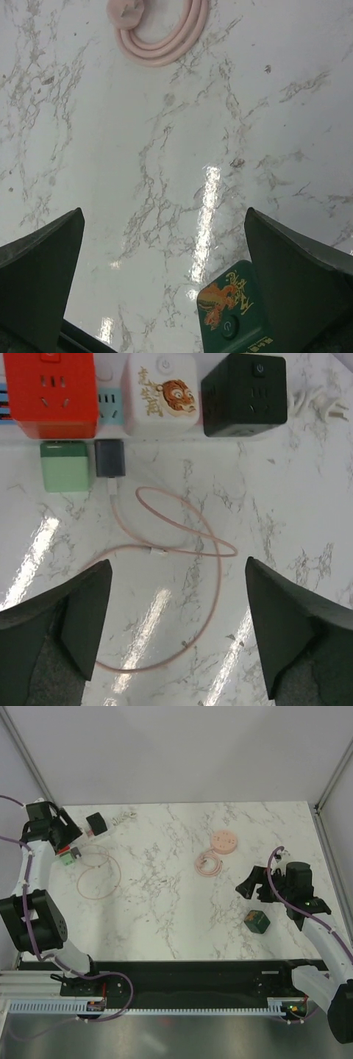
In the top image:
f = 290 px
### Should the hand be moved left or right to match up with the dark green cube at pixel x=235, y=317?
right

### In this picture, how far from the camera is the dark green cube at pixel x=235, y=317? Use meters.
0.184 metres

